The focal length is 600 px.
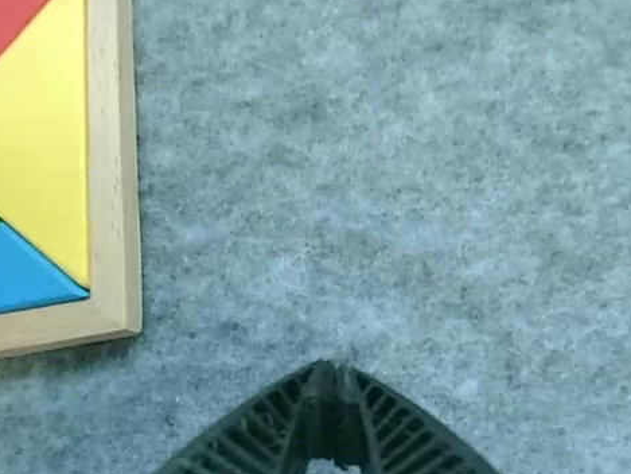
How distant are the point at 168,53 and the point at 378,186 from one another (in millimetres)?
74

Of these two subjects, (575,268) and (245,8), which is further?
(245,8)

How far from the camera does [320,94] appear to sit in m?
0.166

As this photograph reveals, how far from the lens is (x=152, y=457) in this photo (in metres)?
0.149

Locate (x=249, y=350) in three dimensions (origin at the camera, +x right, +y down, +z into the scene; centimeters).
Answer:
(-1.6, 2.8, 15.1)

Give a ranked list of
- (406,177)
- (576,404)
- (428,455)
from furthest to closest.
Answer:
(406,177)
(576,404)
(428,455)

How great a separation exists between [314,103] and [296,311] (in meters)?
0.057

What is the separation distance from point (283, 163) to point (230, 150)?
0.051 feet

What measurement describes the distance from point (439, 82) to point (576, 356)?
0.253ft

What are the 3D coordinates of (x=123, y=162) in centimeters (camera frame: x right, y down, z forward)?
(-5.0, -1.9, 16.6)

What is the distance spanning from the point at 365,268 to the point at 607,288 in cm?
5.7

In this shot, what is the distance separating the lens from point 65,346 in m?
0.162

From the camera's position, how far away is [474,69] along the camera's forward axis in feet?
0.516

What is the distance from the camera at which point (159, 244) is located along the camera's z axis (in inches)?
6.48

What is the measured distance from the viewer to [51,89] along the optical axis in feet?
0.572

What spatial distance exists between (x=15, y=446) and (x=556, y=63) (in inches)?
6.58

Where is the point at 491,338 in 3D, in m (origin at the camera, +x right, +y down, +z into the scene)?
(0.041, 0.024, 0.138)

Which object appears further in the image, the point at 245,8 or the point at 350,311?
the point at 245,8

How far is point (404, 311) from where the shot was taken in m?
0.144

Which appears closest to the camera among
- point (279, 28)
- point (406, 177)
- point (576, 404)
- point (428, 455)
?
point (428, 455)

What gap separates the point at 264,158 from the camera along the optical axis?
0.540 feet

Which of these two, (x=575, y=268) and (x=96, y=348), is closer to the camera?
(x=575, y=268)

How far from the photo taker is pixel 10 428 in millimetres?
160
